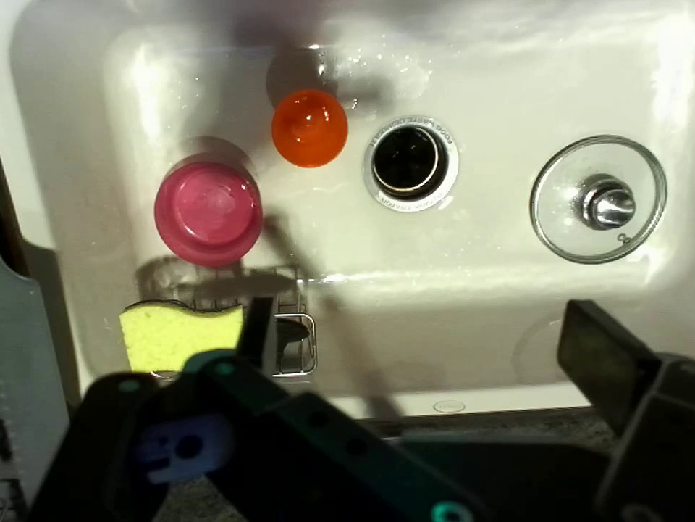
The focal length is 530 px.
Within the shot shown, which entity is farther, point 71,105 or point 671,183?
point 671,183

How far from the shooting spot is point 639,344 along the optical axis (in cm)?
13.4

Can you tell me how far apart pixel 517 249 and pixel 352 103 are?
269mm

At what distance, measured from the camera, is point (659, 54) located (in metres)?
0.607

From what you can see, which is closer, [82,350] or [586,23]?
[82,350]

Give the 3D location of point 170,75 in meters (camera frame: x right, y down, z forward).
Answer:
(-0.194, -0.202, 0.571)

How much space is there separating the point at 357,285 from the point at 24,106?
0.408 metres

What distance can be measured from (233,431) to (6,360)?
39.7cm

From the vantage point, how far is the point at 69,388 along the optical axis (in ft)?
1.468

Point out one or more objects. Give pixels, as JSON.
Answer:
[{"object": "round metal drain ring", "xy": [410, 204]}]

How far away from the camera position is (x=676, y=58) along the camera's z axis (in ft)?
1.997

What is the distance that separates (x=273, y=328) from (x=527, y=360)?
48.3 centimetres

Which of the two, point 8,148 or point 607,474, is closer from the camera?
point 607,474

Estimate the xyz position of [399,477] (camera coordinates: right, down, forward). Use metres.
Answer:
(0.007, 0.031, 0.076)

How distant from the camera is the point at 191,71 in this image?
22.53 inches

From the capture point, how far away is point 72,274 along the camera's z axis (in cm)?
47.7

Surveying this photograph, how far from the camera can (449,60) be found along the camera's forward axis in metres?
0.597

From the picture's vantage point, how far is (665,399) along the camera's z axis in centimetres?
10.2
